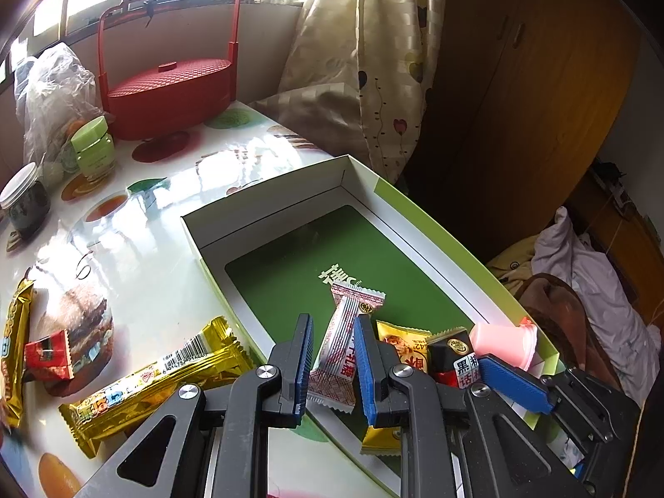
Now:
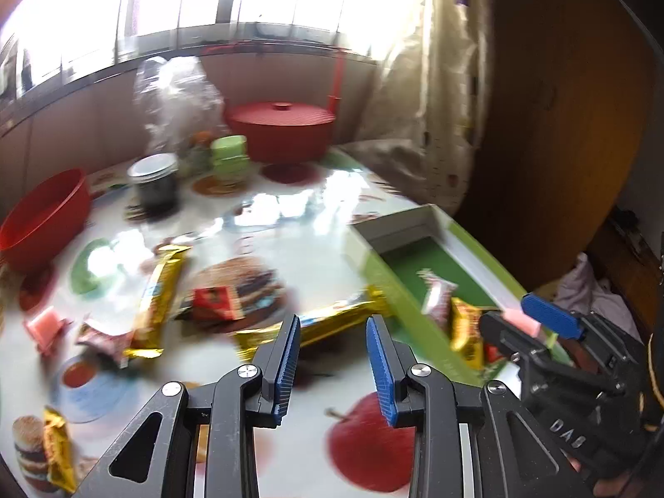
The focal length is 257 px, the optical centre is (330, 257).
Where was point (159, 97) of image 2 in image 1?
[28, 100]
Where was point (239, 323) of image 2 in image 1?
[72, 383]
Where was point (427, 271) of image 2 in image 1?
[335, 271]
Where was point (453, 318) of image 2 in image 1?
hidden
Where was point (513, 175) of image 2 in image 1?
[476, 119]
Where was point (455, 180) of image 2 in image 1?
[403, 125]
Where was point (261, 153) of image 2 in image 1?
[134, 129]
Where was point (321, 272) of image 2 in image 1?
[159, 296]
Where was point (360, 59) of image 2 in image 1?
[281, 2]
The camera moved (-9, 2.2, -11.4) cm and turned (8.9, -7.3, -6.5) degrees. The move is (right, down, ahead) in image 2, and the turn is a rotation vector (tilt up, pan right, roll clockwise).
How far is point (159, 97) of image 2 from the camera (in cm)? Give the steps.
In image 1: (28, 100)
Lens distortion: too large to triangulate
Estimated depth ≈ 27.6 cm
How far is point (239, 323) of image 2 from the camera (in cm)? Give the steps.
In image 1: (72, 383)
Lens distortion: too large to triangulate
Estimated depth ≈ 20.9 cm
